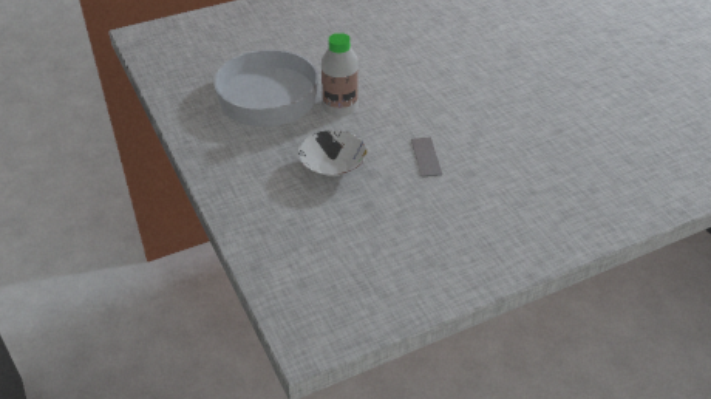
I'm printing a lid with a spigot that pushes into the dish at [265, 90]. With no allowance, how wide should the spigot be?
5.6 in
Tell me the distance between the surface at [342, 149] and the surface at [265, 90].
7.2 in
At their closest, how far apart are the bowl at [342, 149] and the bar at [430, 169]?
2.9 in
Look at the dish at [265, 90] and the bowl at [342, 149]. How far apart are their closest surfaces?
2.6 in
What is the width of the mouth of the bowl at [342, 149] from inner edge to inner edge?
3.4 in
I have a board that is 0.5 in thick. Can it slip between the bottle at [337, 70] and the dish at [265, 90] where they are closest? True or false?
false
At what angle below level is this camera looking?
43°
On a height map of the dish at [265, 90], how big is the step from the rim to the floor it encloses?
1.1 in
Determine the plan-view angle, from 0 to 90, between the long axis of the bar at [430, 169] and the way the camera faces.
8°
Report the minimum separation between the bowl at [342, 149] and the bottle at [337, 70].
2.7 in
